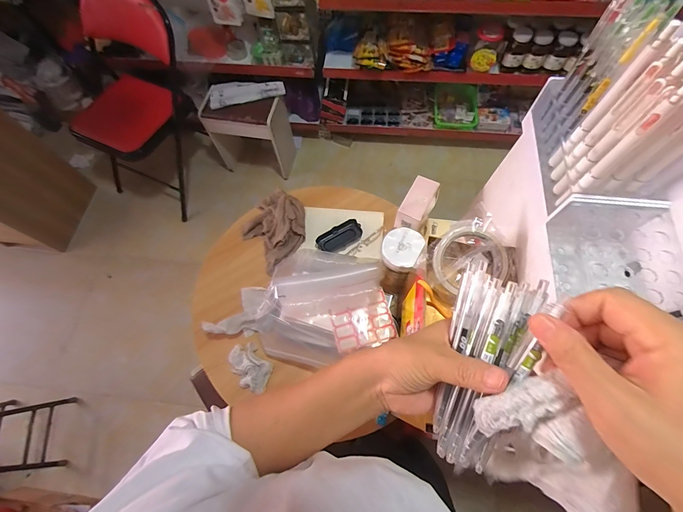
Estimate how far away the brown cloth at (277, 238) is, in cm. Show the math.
Edge pixels: (289, 194), (244, 239)
Actual span ≈ 15.6 cm
Apparent span = √((289 - 244)² + (239 - 194)²) = 64 px
Focal length ≈ 320 px
Distance from the camera = focal length · actual span / apparent span = 320 · 15.6 / 64 = 78.0 cm
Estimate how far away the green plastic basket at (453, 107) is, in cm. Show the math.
Edge pixels: (456, 83), (456, 130)
Actual span ≈ 23.3 cm
Apparent span = 130 - 83 = 47 px
Distance from the camera = focal length · actual span / apparent span = 320 · 23.3 / 47 = 158.6 cm
